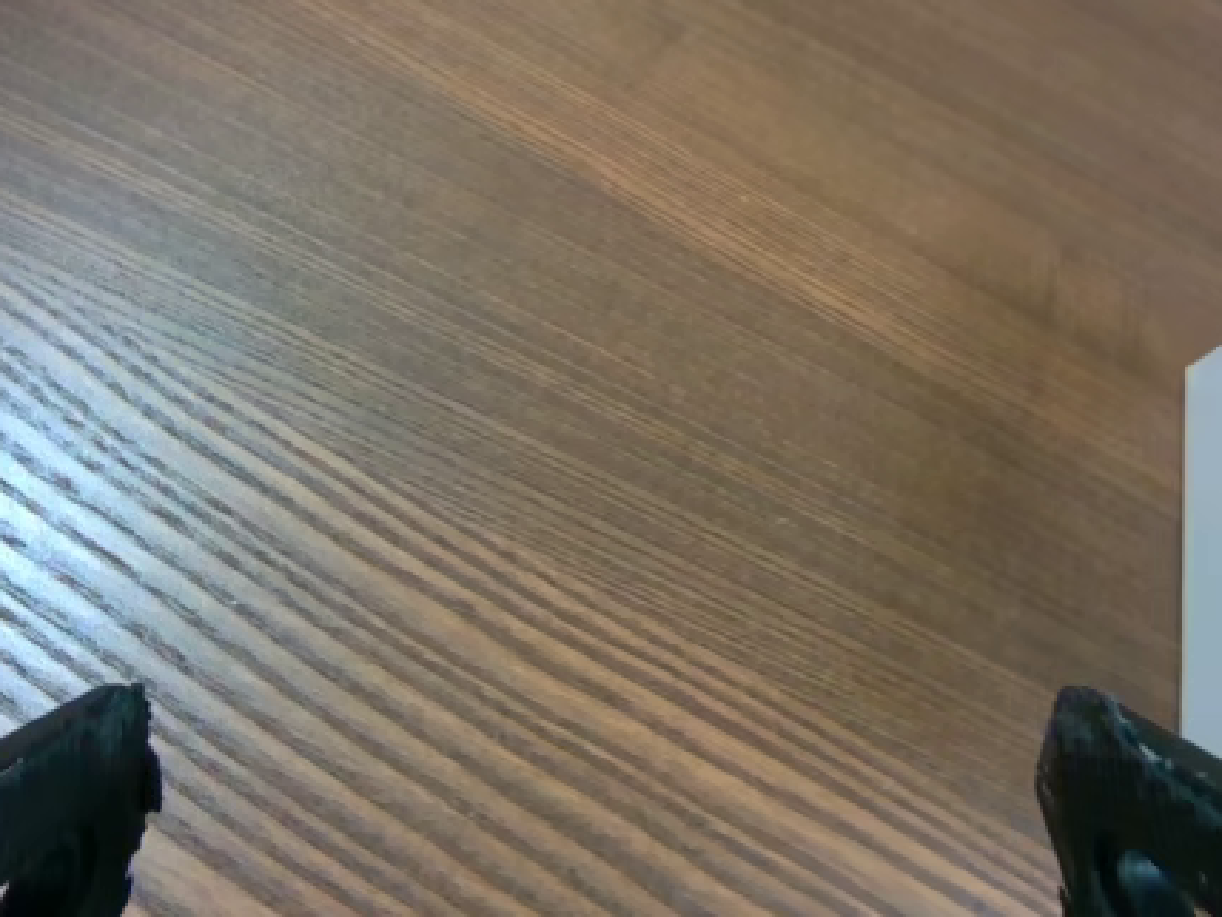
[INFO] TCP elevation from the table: 0.105 m
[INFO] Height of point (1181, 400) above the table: 0.000 m
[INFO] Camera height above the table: 0.199 m
